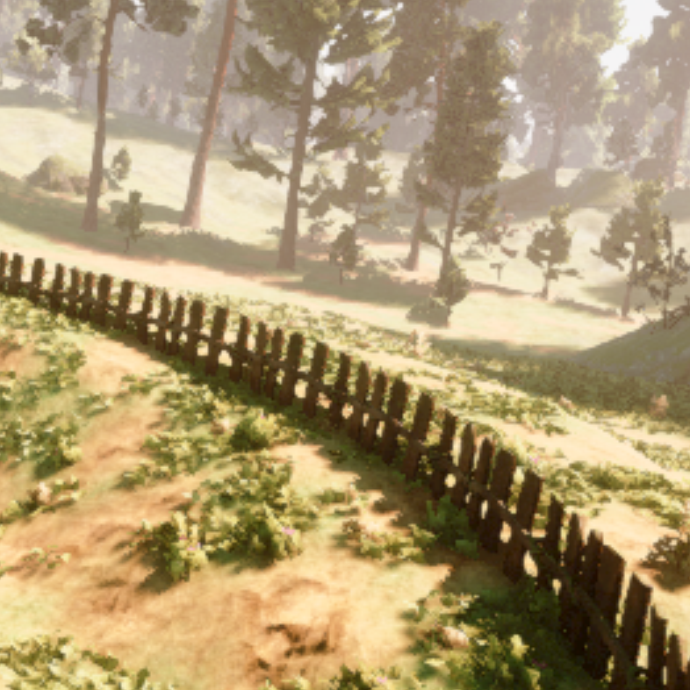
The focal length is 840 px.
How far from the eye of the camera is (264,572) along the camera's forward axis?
36.2 feet

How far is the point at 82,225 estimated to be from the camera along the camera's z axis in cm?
5046

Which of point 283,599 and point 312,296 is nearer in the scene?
point 283,599

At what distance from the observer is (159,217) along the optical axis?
62.2m

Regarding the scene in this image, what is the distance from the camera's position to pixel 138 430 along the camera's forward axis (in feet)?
47.6

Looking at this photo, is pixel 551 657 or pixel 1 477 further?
pixel 1 477

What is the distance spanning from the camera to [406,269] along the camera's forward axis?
61.4 metres

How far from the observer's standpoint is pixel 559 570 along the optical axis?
9.99 m

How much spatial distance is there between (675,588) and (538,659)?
2.71m

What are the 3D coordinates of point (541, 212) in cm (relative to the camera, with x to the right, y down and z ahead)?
(1766, -1320, 8477)

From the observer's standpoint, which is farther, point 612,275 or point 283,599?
point 612,275

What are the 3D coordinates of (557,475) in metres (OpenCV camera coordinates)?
(2.87, 1.76, 13.55)

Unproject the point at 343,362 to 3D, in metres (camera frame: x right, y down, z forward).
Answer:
(-0.14, 0.20, 14.43)

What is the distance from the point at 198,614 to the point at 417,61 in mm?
51470

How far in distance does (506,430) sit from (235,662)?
7.38 metres

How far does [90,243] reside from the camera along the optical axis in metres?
47.5

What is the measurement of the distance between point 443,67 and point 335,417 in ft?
148

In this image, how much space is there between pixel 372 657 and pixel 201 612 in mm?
2155

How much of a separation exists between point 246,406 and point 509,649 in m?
6.86

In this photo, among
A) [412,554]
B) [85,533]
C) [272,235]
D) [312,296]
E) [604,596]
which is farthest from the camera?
[272,235]

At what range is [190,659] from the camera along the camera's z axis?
9.96 metres

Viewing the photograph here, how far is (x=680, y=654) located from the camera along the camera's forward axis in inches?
296

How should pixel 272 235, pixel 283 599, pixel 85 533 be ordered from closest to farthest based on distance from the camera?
pixel 283 599 < pixel 85 533 < pixel 272 235
